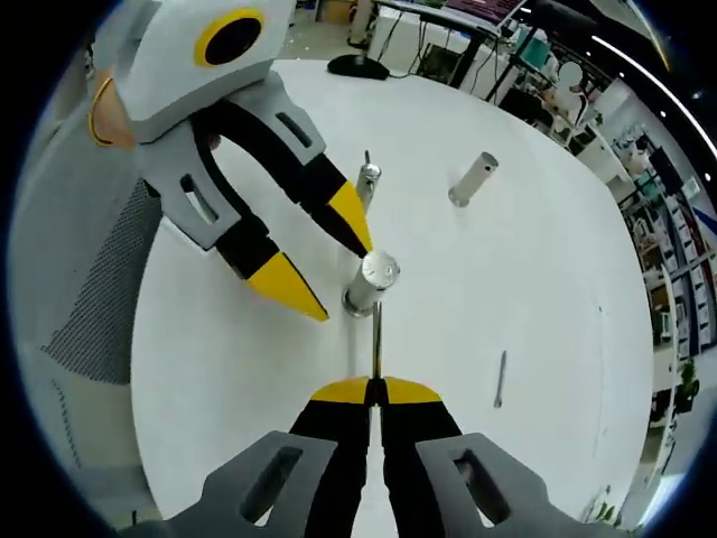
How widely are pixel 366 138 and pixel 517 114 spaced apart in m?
2.239

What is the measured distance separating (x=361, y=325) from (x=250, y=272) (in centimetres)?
9.4

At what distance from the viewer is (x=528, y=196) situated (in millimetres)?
283

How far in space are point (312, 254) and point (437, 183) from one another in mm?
157

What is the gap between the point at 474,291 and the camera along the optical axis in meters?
0.200

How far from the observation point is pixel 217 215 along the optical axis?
85 mm

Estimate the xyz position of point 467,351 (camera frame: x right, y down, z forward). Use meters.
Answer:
(0.081, 0.064, 0.178)

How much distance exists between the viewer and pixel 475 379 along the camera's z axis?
0.560ft

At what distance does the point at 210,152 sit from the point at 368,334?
0.496 ft

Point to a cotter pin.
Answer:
(378, 337)

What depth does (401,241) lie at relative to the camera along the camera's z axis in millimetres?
201

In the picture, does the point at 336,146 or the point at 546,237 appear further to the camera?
the point at 546,237

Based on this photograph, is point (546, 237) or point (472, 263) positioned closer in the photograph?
point (472, 263)

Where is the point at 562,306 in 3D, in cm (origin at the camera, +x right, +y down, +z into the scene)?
(24.2, 4.1, 22.4)

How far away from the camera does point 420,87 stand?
0.341 metres

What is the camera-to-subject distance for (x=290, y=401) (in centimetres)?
13.8

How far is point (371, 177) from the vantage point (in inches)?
5.43

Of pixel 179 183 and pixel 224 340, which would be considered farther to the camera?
pixel 224 340
